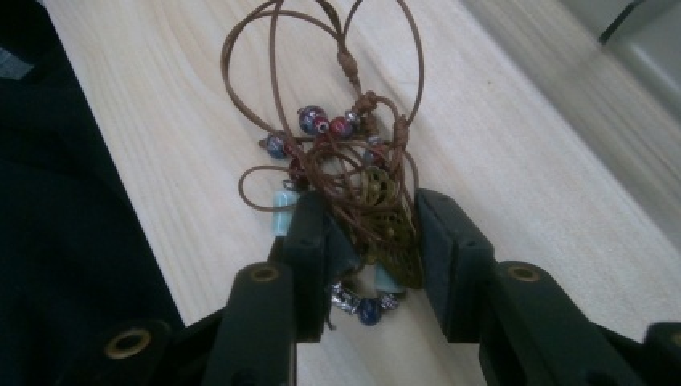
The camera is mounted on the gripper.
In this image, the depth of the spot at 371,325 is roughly 10.5 centimeters.
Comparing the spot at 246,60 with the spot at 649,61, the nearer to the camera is the spot at 649,61.
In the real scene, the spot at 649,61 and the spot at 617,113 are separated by 1.8 centimeters, point to point.
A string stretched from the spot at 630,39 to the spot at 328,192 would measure 10.3 centimeters.
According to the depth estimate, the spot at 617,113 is 10.3 centimeters from the camera.
